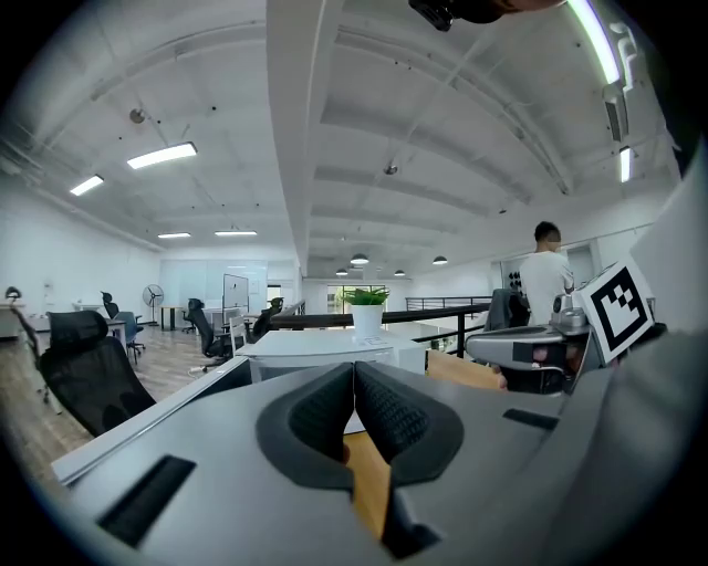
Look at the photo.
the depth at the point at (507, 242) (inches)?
191.3 inches.
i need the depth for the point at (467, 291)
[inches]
227.7 inches.
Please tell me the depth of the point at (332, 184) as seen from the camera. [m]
3.715 metres.
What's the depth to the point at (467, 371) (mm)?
702 millimetres.
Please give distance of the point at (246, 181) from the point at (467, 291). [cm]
795.5 centimetres.
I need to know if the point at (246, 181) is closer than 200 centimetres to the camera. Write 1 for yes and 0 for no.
0
